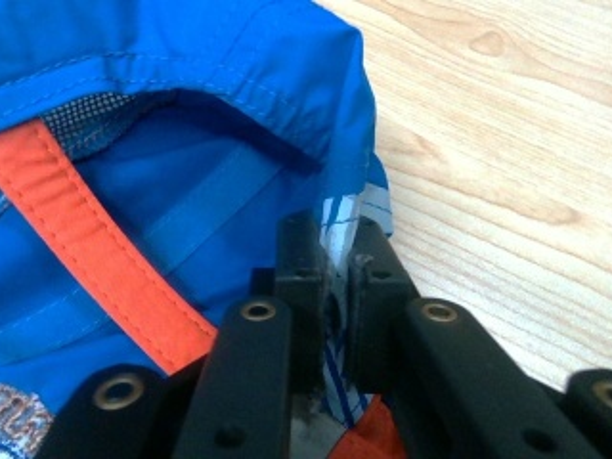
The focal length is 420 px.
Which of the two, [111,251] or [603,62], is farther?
[603,62]

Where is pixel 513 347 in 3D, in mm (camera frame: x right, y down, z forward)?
(55, 31, 113)

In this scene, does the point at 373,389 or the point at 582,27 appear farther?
the point at 582,27

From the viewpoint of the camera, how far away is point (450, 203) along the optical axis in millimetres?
129

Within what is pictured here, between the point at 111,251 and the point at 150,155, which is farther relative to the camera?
the point at 150,155

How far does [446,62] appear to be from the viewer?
15.5cm

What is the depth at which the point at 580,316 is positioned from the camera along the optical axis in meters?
0.118

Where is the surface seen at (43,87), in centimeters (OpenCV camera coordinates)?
(-5.5, -3.0, 8.3)

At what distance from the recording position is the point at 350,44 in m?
0.095

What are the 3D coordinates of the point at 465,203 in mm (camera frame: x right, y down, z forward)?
(49, -8, 130)

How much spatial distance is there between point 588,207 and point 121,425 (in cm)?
14.3

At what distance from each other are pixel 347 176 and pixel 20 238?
0.074 meters

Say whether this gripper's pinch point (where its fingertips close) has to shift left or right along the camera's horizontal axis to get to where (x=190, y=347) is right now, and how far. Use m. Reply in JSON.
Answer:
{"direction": "left", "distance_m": 0.025}

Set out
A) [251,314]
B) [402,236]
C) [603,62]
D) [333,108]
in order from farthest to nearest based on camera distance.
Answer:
[603,62] > [402,236] > [333,108] > [251,314]

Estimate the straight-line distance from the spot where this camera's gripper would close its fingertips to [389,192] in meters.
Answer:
0.032

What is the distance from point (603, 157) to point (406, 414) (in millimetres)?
124

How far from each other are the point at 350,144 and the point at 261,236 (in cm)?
3.0

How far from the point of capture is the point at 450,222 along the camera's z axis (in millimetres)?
126

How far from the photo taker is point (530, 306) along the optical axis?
0.118 m

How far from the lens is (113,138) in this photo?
0.343ft

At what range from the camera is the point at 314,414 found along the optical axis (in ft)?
0.262

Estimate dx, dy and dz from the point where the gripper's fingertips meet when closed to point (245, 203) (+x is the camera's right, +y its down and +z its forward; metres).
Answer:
(-0.017, -0.013, -0.010)

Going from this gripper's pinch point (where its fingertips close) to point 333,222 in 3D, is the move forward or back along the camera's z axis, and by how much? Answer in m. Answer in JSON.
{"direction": "back", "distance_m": 0.024}

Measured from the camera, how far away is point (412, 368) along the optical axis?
65mm

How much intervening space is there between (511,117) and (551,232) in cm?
4.4

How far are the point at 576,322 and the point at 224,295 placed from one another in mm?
96

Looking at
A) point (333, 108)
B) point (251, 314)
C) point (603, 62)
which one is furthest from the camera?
point (603, 62)
